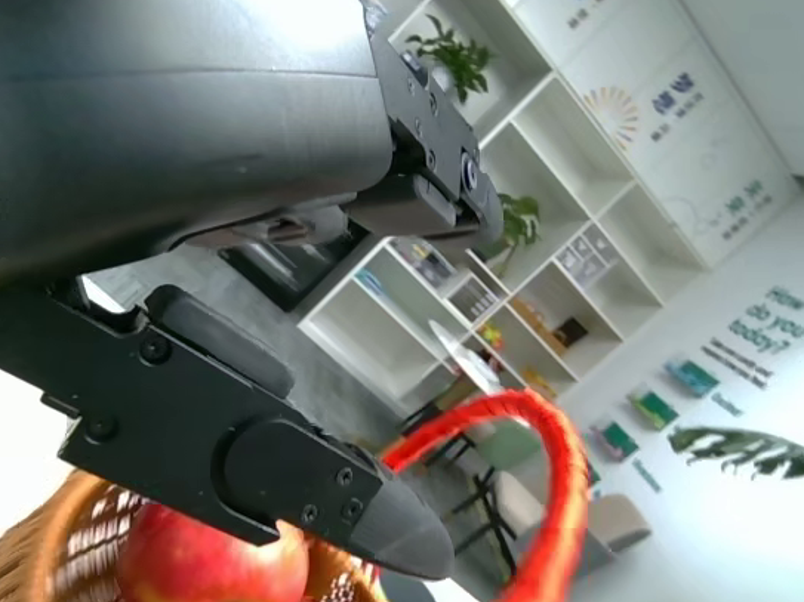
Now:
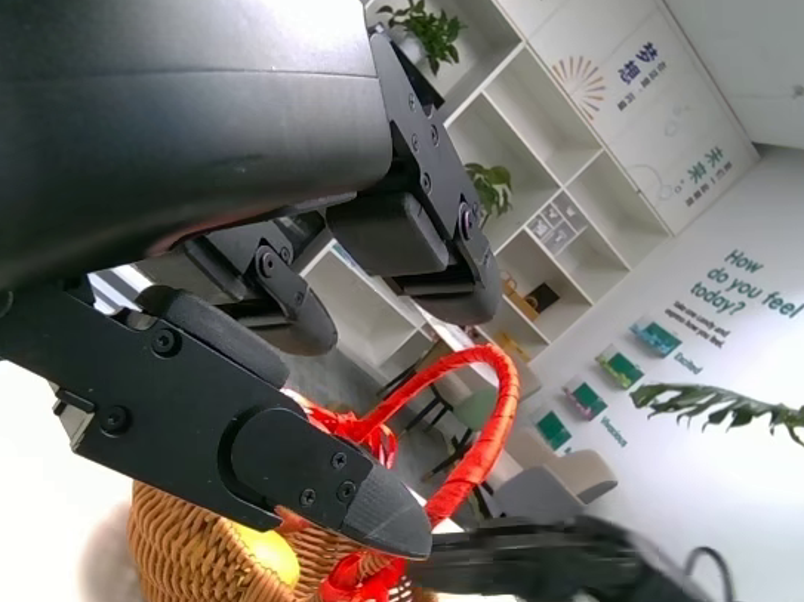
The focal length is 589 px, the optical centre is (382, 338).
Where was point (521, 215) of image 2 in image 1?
[550, 246]
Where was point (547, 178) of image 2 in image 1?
[577, 209]
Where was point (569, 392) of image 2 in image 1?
[597, 431]
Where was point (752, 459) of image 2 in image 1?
[801, 511]
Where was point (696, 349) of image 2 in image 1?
[736, 390]
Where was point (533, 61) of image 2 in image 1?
[564, 90]
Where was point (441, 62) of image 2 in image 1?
[470, 91]
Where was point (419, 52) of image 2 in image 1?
[448, 81]
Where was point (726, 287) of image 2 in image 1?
[767, 325]
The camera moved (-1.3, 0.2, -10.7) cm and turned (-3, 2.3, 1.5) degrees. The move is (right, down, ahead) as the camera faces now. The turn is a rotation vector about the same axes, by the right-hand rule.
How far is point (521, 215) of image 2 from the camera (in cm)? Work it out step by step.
In image 1: (550, 246)
Lens distortion: small
With the camera's turn undone = (550, 246) rotated by (3, -2.3, -1.5) degrees = (523, 211)
Parallax in y = 211 − 215 = -4 px, too small to triangulate
Depth ≈ 372.1 cm
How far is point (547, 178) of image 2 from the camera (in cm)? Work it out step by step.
In image 1: (577, 209)
Lens distortion: small
With the camera's turn undone = (577, 209) rotated by (3, -2.3, -1.5) degrees = (550, 173)
Parallax in y = 173 − 178 = -5 px, too small to triangulate
Depth ≈ 369.4 cm
